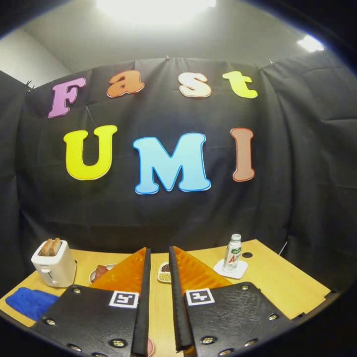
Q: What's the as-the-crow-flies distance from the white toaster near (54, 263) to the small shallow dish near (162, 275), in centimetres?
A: 35.8
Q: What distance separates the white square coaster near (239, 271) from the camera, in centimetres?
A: 48.2
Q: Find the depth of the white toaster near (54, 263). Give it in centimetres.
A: 29.8
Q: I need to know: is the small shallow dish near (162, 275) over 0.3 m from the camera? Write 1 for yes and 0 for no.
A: 1
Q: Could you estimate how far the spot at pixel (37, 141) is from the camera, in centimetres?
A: 60.0
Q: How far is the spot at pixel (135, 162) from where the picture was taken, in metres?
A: 0.671
